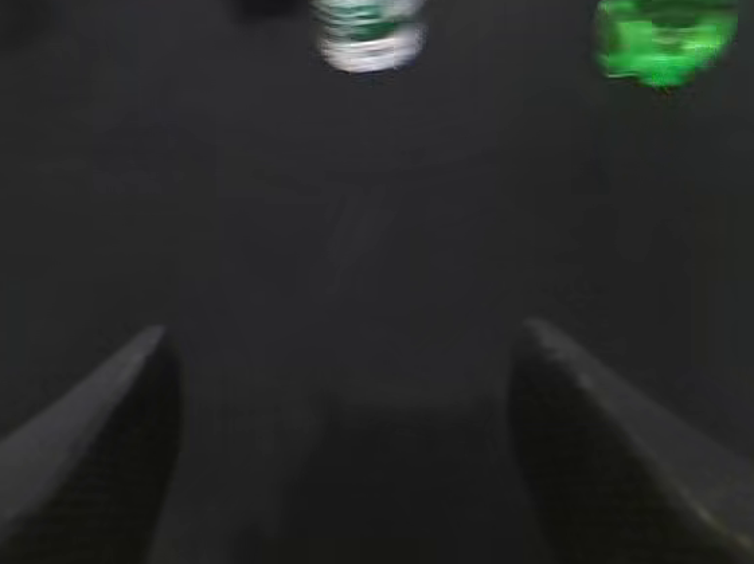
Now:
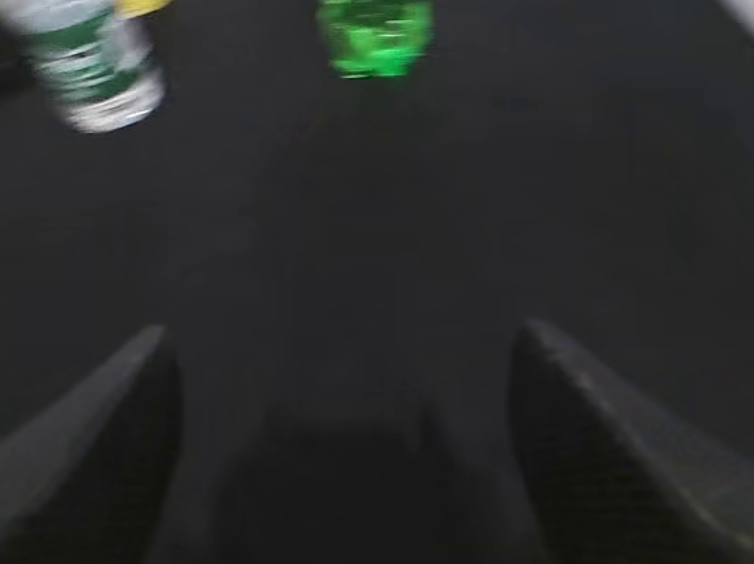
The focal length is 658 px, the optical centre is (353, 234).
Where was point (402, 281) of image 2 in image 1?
[608, 304]
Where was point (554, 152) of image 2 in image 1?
out of view
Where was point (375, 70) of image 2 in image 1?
[642, 76]
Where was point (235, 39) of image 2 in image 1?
[502, 10]
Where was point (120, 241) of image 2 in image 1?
[339, 177]
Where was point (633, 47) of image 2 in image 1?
out of view
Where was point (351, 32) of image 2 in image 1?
[625, 30]
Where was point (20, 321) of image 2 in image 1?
[237, 223]
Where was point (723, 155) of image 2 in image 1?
out of view
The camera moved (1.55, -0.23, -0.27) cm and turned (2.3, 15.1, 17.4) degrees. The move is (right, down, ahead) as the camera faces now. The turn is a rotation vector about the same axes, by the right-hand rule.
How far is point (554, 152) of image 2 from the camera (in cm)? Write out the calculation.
In image 1: out of view, so can't triangulate
Depth by eye ≈ 34.2 cm
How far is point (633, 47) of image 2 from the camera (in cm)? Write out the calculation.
In image 1: out of view, so can't triangulate
Depth by eye ≈ 38.6 cm
